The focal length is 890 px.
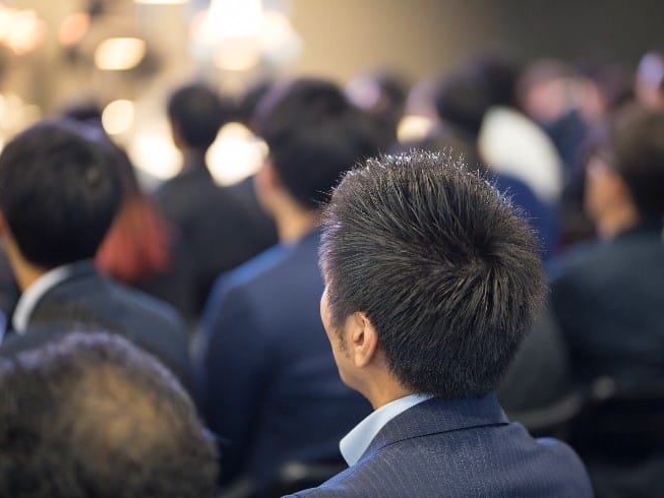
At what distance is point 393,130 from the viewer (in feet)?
8.01

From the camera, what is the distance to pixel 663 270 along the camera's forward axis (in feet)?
6.74

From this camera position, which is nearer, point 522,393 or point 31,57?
point 522,393

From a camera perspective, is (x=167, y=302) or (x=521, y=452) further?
(x=167, y=302)

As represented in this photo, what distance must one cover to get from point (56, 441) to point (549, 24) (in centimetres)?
773

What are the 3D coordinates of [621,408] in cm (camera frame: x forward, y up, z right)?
(186, -33, 61)

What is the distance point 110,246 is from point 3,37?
3.06 meters

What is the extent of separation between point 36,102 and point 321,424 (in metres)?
4.14

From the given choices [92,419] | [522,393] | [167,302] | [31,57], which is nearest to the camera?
[92,419]

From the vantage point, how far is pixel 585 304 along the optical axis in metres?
2.08

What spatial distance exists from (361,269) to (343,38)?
6204mm

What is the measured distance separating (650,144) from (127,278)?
4.44 ft

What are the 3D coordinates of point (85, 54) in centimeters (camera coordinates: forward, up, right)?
(501, 110, -139)

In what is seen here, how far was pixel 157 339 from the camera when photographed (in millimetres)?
1596

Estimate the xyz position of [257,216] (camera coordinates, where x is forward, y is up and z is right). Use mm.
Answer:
(3111, 112, -260)

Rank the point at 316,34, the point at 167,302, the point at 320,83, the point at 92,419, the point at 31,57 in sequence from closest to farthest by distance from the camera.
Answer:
1. the point at 92,419
2. the point at 320,83
3. the point at 167,302
4. the point at 31,57
5. the point at 316,34

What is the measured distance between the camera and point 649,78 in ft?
12.9

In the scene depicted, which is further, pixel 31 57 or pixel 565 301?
pixel 31 57

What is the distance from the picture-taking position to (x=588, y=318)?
81.8 inches

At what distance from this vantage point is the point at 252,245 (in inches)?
121

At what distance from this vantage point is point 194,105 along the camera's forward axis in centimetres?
302

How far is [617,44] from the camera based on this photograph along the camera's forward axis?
7.86 metres

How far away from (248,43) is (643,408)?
383cm
